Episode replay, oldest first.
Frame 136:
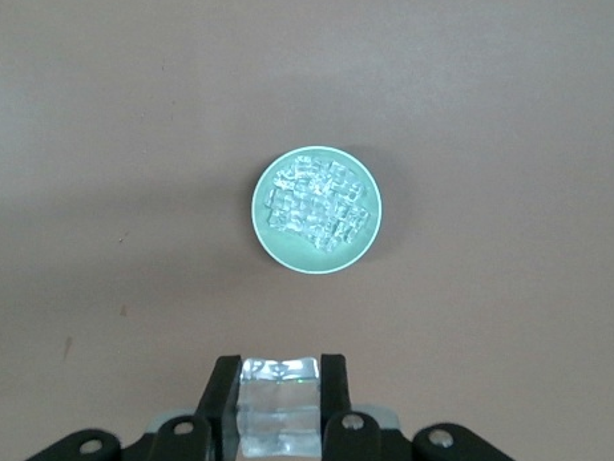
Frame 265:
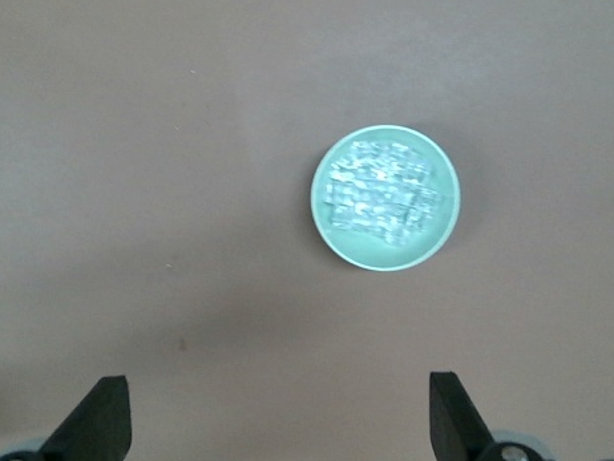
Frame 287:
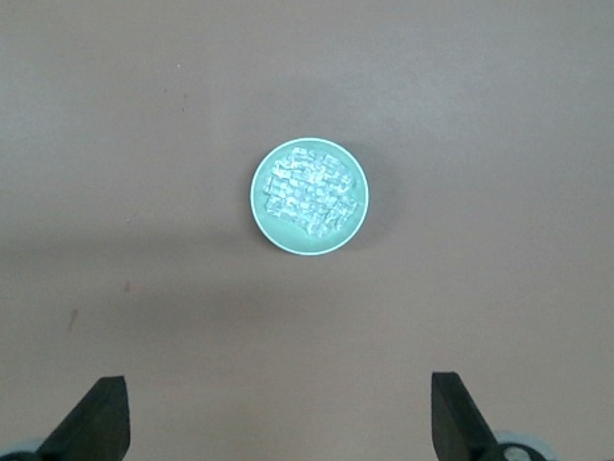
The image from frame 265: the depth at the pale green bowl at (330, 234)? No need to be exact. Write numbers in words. Four hundred ninety-three millimetres.
